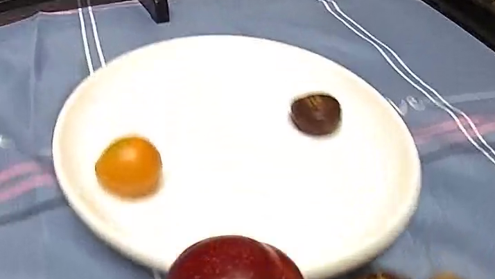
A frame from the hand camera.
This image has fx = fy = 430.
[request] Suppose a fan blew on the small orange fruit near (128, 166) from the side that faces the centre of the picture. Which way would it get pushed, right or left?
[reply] left
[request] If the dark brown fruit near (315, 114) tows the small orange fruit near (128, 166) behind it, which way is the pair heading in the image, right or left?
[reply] right
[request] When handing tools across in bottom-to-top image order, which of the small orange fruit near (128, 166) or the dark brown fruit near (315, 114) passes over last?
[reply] the dark brown fruit
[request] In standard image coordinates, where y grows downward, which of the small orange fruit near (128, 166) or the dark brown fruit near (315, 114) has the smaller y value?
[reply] the dark brown fruit
